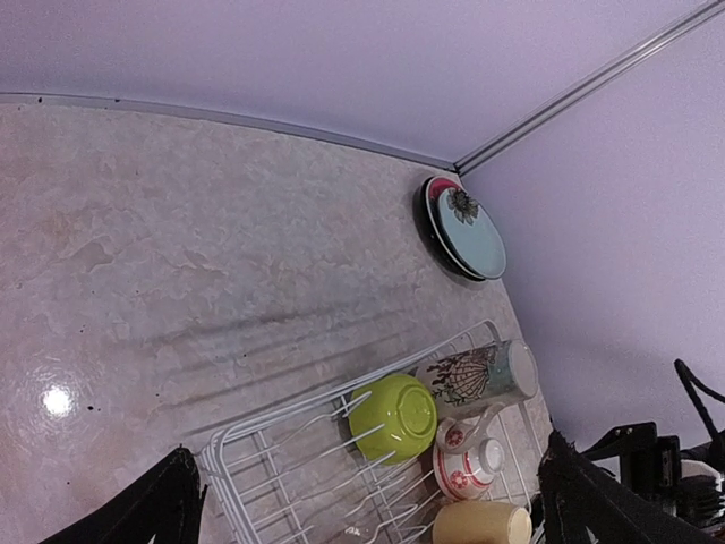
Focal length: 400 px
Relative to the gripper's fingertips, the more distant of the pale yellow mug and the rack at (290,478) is the pale yellow mug.
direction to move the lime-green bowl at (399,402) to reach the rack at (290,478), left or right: left
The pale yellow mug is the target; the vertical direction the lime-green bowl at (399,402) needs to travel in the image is down.
